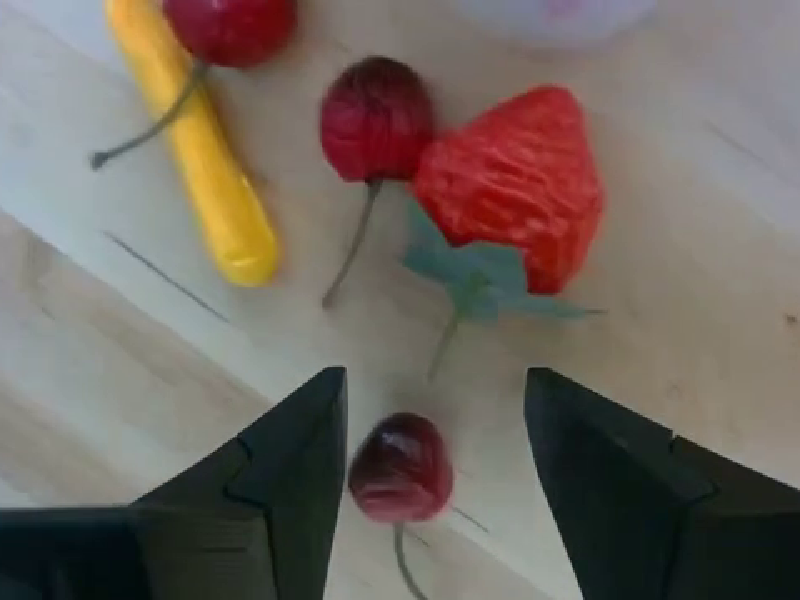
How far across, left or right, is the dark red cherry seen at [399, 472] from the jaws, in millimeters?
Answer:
10 millimeters left.
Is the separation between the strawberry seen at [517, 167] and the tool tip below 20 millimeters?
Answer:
No.
